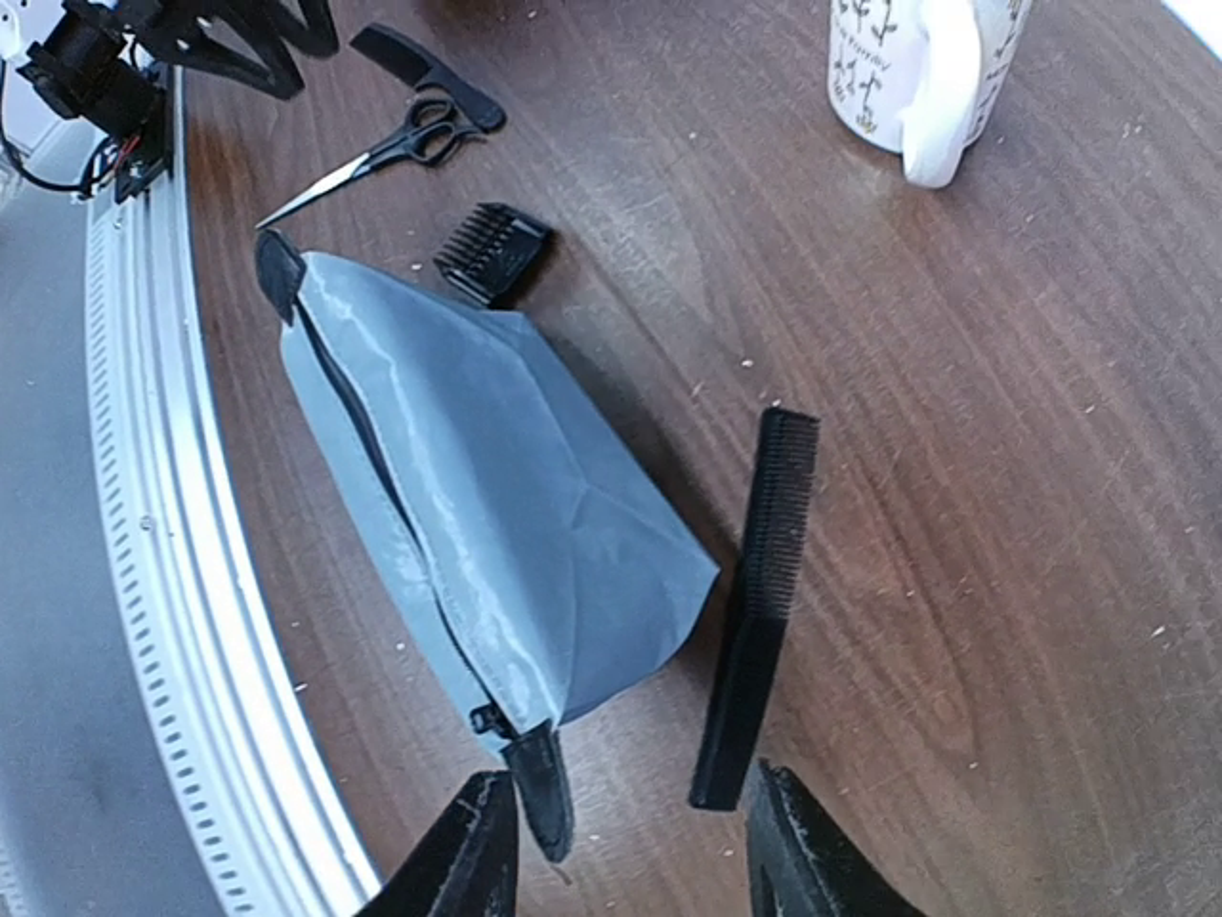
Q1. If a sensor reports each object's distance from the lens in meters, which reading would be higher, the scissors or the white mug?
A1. the scissors

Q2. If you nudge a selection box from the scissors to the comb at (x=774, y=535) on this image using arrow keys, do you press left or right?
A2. right

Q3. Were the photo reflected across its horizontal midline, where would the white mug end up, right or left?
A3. right

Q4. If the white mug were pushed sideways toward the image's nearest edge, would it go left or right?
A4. right

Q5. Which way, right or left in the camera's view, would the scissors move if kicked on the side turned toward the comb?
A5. left

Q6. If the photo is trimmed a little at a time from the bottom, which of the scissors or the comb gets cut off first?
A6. the comb

